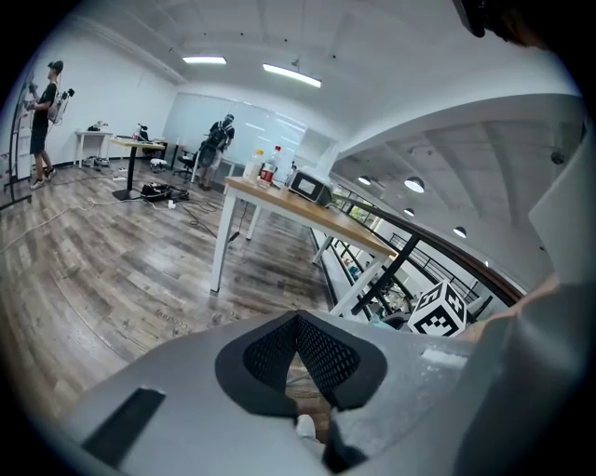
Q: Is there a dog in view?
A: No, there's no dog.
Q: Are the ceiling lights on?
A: Yes, they're lit.
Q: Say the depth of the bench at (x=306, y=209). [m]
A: 0.67
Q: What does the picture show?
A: A fisheye view past a gripper's dark jaws into a bright room with a wood-look floor, tables, and people in the background.
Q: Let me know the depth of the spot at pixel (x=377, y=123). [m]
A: 1.88
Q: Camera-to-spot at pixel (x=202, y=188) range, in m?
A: 2.69
